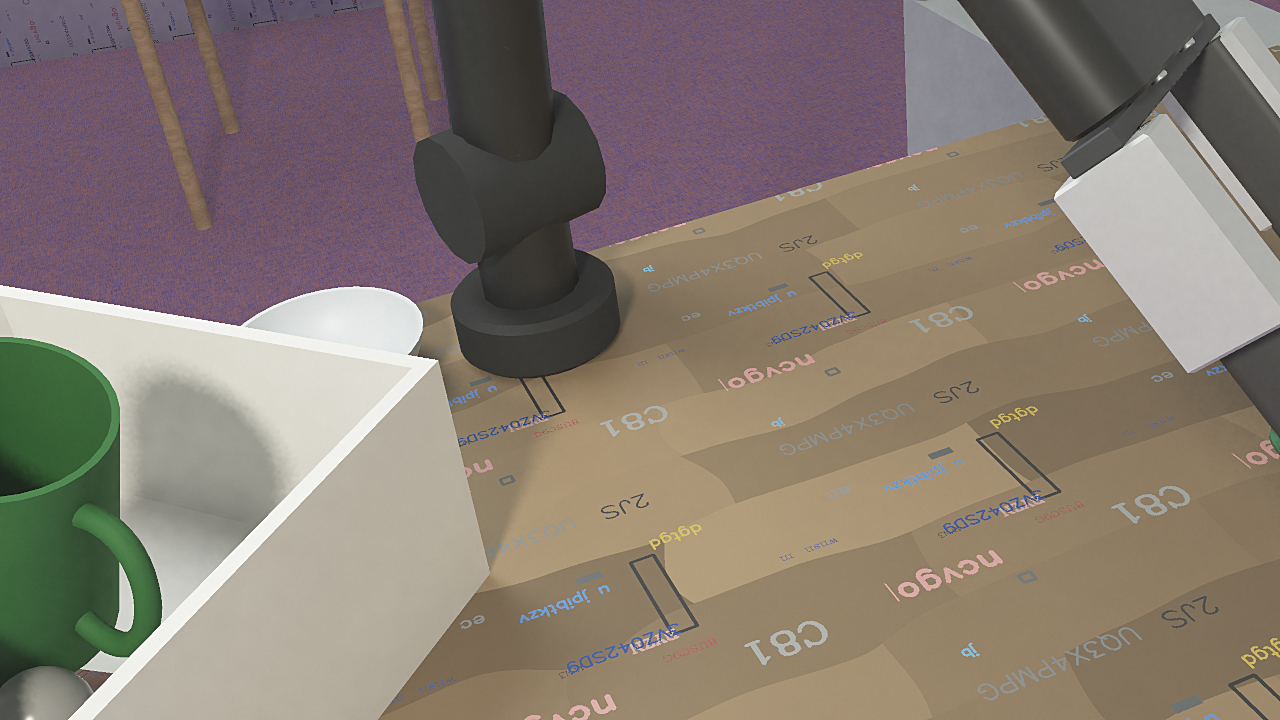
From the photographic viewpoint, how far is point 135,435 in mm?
737

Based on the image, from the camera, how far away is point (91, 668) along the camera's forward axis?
663mm

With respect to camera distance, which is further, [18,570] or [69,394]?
[69,394]

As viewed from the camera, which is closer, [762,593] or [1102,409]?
[762,593]

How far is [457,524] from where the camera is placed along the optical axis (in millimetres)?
654

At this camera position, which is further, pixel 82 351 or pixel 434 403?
pixel 82 351

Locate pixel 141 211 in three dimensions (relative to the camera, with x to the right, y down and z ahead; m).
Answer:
(-0.840, -0.250, 2.489)

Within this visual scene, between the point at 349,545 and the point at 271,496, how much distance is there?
14.7 centimetres

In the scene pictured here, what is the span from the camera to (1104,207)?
357 millimetres

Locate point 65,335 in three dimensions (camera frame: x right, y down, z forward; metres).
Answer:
(-0.278, -0.012, 0.715)

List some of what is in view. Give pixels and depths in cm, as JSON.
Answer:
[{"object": "mug", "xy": [64, 516], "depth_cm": 52.9}]

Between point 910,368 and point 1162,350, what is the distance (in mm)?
129

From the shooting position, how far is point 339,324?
0.858 meters

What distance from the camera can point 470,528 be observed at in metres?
0.665

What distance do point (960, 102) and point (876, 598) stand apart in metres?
1.394

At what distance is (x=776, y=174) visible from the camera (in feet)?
7.570

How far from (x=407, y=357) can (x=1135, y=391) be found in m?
0.365

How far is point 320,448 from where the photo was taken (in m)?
0.677
